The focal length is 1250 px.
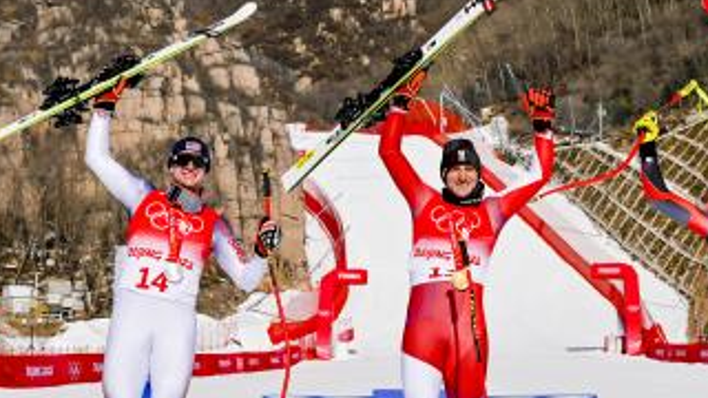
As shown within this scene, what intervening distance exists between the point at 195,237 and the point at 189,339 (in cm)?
65

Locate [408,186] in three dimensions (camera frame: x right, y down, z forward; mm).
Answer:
(351, -79, 8093)

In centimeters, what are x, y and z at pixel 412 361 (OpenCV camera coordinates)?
(35, 97, 749)

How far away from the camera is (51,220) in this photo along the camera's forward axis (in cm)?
5829

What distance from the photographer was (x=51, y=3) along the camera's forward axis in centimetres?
6762

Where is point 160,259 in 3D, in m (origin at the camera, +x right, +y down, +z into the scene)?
(-1.23, 0.38, 7.99)

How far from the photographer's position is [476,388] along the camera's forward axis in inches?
292

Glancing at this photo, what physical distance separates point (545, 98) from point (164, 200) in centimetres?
259

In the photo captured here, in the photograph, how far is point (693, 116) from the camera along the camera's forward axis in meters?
53.3

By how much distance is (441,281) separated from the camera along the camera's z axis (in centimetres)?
765

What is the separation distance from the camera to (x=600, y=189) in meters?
51.1

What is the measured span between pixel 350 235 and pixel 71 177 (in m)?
18.2

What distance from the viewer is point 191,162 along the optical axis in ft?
27.1

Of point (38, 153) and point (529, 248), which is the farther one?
point (38, 153)

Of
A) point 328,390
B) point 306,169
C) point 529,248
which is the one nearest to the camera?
point 306,169

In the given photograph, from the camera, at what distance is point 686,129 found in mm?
50856

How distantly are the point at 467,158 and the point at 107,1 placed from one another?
6407cm

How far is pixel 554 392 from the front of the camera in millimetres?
21853

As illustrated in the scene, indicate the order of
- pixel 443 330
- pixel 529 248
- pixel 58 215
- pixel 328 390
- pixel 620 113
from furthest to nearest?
1. pixel 620 113
2. pixel 58 215
3. pixel 529 248
4. pixel 328 390
5. pixel 443 330

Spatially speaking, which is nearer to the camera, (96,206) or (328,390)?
(328,390)

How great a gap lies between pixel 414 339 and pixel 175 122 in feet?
187

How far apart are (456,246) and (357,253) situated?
37.8m
